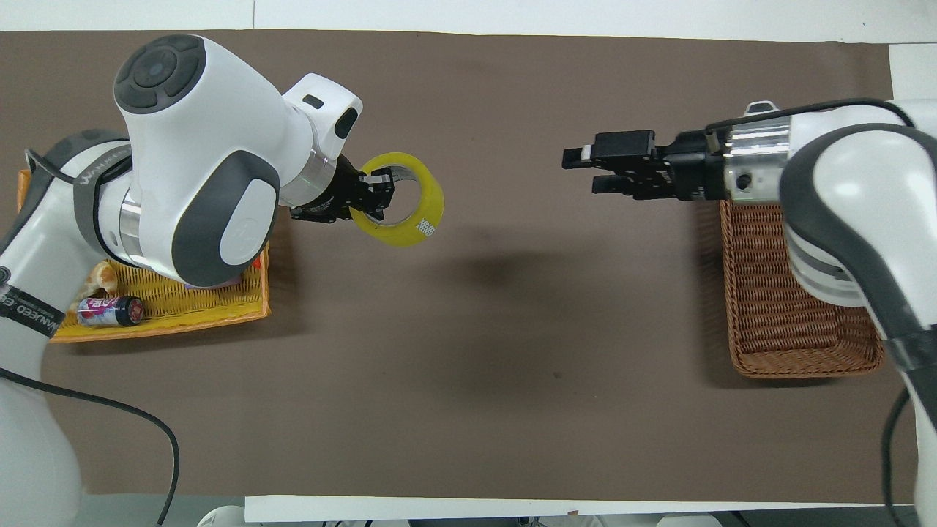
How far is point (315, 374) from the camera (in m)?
0.839
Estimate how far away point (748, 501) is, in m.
0.818
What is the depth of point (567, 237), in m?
0.854
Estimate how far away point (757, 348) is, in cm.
82.1
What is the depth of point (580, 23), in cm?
89.0
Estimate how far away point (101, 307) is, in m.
0.793
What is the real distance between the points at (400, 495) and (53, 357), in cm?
62.6
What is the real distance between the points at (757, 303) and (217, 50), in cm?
84.6
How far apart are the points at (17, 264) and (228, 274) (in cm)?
14.4
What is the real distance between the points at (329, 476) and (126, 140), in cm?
61.0
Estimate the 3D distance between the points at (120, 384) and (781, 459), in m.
1.099
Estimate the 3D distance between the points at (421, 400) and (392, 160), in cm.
41.4
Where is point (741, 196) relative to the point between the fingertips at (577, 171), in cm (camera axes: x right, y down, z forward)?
13.0, 4.7, -12.4
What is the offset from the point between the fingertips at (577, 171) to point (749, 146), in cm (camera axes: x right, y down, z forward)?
12.5, 0.3, -14.5
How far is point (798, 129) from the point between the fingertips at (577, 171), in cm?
22.7
